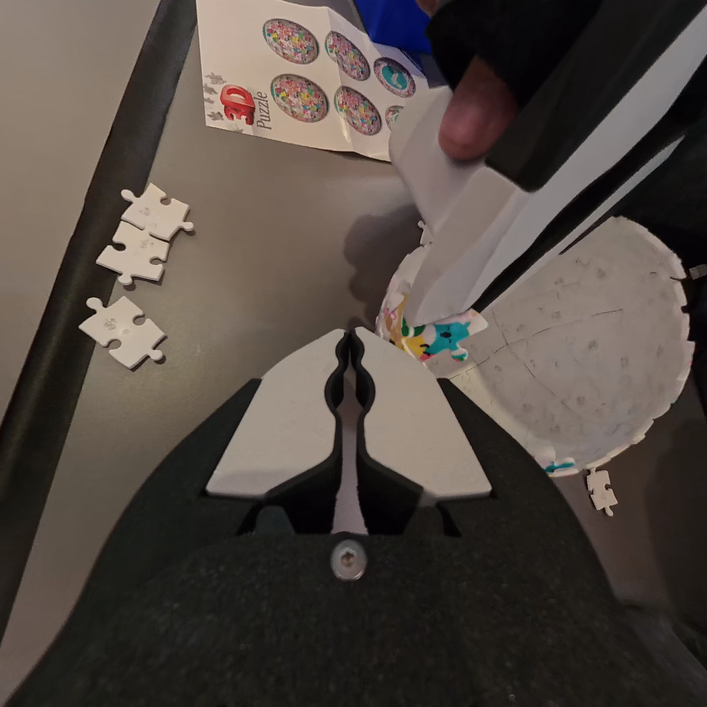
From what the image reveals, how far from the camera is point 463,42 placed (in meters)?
0.069

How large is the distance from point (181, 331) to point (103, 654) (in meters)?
0.147

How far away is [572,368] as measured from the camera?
0.141 m

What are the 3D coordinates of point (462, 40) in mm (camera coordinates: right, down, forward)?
(25, -73, 69)

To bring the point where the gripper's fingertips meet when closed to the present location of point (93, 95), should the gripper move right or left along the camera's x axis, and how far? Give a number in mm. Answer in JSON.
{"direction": "left", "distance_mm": 153}

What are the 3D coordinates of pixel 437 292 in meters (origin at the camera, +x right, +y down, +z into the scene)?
(0.027, -0.019, 0.095)

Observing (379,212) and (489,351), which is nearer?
(489,351)

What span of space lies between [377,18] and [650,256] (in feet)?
1.057

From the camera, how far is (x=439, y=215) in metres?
0.088

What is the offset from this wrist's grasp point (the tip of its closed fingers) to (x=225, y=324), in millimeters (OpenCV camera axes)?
(-73, -7, 29)

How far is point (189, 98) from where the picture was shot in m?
0.199

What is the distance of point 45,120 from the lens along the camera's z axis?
0.163 metres

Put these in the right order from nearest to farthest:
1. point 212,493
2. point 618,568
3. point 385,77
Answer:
point 212,493
point 618,568
point 385,77

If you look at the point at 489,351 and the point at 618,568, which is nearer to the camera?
the point at 489,351

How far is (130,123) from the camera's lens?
0.590ft

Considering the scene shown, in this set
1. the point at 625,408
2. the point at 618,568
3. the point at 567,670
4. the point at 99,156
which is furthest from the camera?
the point at 618,568

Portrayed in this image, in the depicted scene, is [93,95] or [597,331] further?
[93,95]

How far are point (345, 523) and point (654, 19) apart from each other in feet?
0.657

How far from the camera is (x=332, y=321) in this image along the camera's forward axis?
198 mm

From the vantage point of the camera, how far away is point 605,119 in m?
0.058

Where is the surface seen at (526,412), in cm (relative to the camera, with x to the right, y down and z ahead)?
(8.7, 3.0, 15.0)

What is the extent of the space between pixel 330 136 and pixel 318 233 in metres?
0.092

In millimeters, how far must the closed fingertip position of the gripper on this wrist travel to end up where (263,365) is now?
62

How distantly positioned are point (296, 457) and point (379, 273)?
17.7 cm

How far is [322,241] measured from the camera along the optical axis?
211 millimetres

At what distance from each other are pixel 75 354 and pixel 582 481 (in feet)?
1.169

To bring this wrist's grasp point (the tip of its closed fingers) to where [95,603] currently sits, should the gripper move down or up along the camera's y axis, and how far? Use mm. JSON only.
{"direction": "down", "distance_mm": 50}
